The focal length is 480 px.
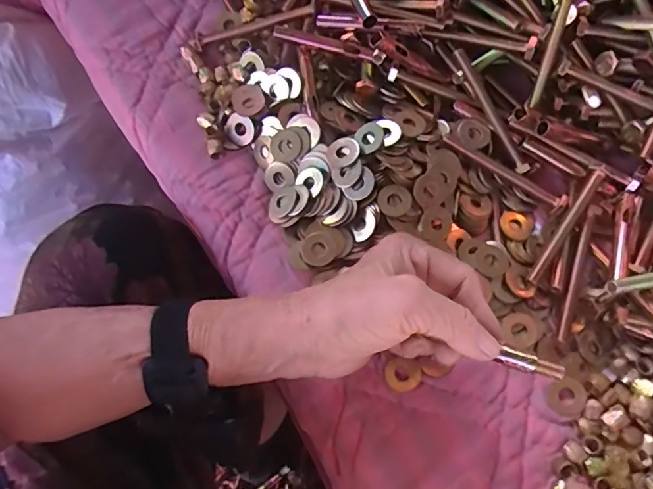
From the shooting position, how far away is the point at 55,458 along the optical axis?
33.0 centimetres

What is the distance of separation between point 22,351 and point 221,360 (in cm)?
11.1

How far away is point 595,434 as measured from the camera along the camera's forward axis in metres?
0.312

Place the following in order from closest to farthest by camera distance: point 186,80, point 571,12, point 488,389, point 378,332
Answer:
point 378,332, point 488,389, point 571,12, point 186,80

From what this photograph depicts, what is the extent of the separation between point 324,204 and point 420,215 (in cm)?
7.0

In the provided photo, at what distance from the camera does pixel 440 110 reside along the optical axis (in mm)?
393

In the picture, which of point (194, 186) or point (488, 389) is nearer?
point (488, 389)

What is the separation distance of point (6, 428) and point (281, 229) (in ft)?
0.678

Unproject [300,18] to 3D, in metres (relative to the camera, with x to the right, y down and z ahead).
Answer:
(-0.021, -0.182, 0.390)

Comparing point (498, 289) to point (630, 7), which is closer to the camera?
point (498, 289)

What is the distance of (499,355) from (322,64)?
10.36 inches

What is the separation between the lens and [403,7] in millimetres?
376

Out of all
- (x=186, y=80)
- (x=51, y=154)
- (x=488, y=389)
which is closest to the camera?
(x=488, y=389)

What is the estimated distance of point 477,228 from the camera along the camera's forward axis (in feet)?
1.203

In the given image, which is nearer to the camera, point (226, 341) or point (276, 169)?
point (226, 341)

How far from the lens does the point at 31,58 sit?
0.528 m

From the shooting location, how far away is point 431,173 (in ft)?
1.155

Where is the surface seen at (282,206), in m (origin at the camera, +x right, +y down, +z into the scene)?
(-0.033, -0.028, 0.356)

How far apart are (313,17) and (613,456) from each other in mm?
377

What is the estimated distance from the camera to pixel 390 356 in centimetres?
33.2

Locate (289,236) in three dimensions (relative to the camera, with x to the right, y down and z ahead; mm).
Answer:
(-27, -6, 358)

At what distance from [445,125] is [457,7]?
9.7cm

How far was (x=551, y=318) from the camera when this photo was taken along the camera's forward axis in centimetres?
34.6
